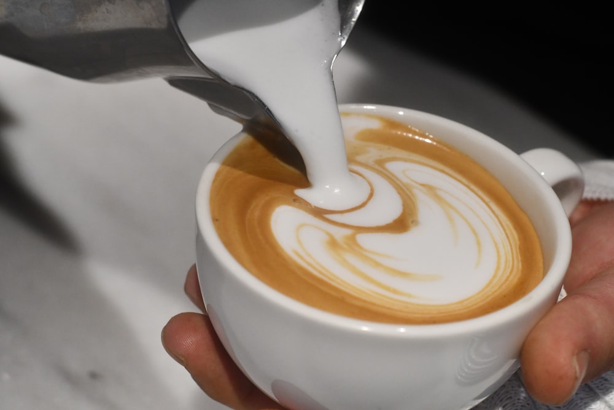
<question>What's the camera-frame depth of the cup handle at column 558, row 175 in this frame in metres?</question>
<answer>~0.333 meters.</answer>
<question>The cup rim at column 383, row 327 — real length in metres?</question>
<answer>~0.091 meters.</answer>
